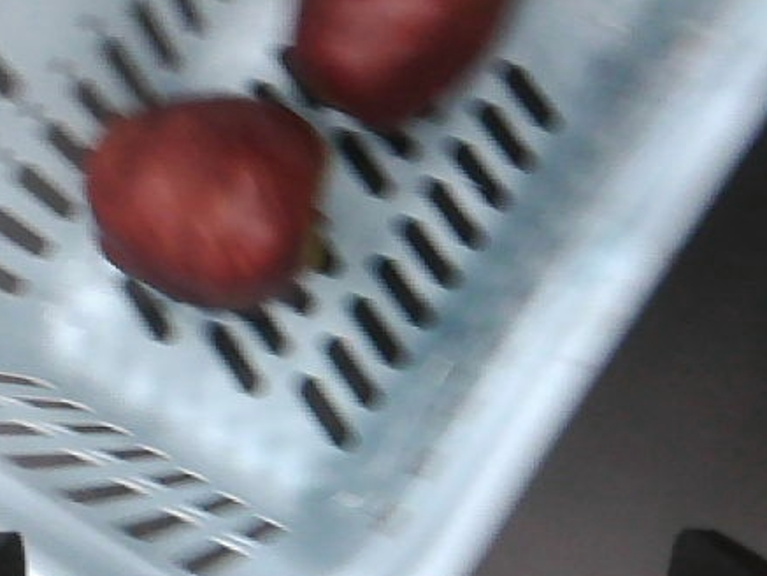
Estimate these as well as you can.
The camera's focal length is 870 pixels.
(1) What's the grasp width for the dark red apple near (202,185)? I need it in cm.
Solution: 7.6 centimetres.
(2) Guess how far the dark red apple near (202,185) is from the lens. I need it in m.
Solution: 0.276 metres.
